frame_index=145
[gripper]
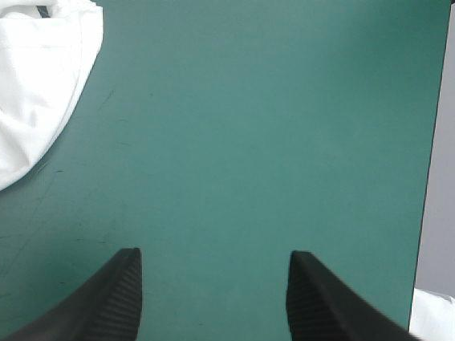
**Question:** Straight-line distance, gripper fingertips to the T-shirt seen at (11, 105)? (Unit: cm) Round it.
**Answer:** About 28 cm straight-line.

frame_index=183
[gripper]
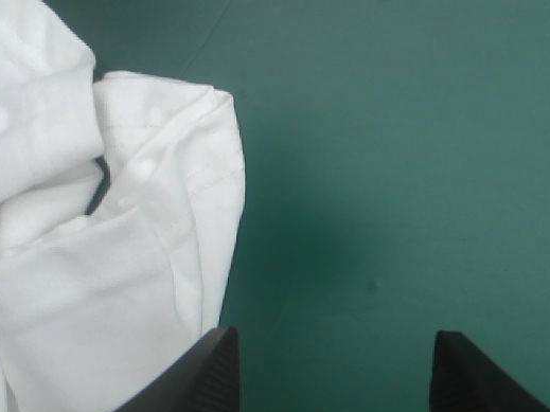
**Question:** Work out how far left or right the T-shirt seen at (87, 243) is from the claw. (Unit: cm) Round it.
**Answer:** Probably 8 cm left.

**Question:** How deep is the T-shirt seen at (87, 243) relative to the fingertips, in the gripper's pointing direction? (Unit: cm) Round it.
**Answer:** 6 cm along the approach axis.

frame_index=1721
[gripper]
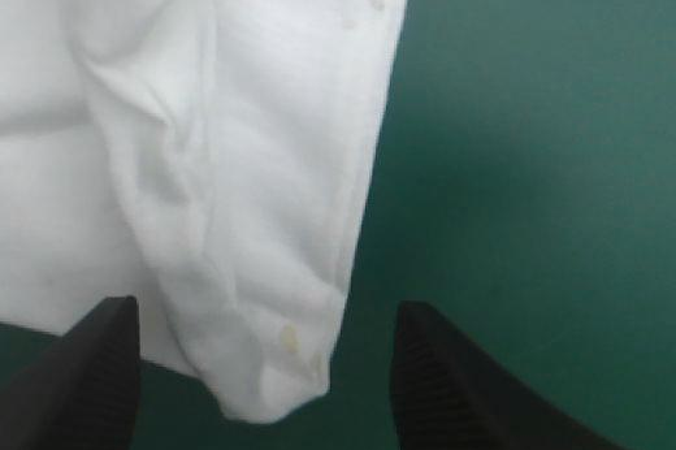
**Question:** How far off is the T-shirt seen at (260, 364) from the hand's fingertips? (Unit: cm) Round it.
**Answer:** About 2 cm from the T-shirt seen at (260, 364).

